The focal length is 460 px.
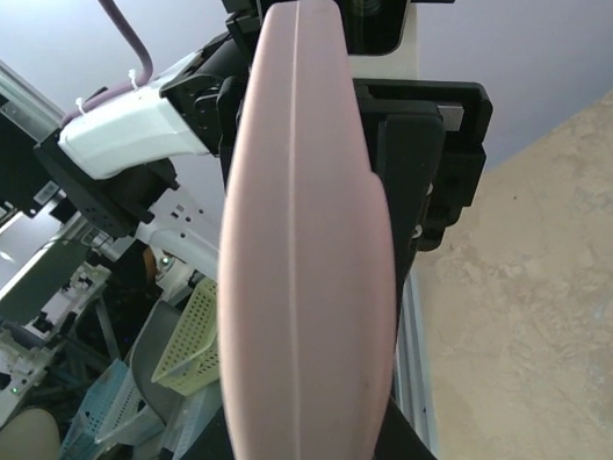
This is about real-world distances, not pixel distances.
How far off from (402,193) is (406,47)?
64 mm

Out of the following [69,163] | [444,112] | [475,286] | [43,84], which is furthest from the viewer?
[43,84]

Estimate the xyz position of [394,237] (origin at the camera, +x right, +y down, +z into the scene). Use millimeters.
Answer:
(26, 2, 134)

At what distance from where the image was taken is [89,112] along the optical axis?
38.8 centimetres

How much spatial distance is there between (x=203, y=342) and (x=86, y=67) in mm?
604

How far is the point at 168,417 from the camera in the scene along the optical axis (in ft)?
3.328

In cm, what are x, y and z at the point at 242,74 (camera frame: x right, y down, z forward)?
(-3.8, -9.1, 26.7)

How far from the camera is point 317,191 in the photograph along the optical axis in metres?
0.055

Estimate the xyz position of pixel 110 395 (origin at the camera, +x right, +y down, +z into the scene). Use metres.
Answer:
(-0.578, 0.488, 1.337)

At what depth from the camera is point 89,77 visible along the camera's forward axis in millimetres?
745

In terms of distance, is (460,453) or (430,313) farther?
(430,313)

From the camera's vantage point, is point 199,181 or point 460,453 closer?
point 460,453

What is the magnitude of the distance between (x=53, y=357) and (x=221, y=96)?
3.371 m

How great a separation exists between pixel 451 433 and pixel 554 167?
1.196 feet

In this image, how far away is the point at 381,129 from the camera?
144 mm

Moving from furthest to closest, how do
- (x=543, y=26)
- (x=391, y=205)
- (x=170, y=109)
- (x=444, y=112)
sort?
1. (x=543, y=26)
2. (x=170, y=109)
3. (x=444, y=112)
4. (x=391, y=205)

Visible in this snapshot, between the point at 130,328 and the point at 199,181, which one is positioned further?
the point at 130,328

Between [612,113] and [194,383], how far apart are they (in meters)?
0.832

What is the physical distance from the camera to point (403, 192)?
0.137 m

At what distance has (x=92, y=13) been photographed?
0.681 metres

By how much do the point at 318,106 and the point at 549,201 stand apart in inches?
22.49

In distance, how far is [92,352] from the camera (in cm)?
337.1

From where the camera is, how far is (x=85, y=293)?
3594 millimetres
